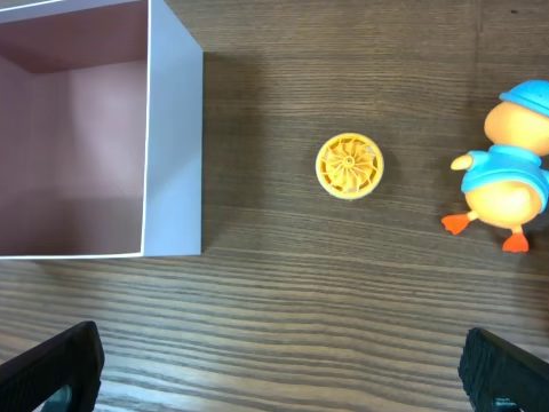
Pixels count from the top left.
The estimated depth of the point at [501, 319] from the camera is 27 centimeters.
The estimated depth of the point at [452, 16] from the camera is 30 centimeters.
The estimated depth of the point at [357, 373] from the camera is 29 centimeters.
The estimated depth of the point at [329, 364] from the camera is 29 centimeters.
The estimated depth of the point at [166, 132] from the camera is 28 centimeters.
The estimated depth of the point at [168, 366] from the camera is 32 centimeters.
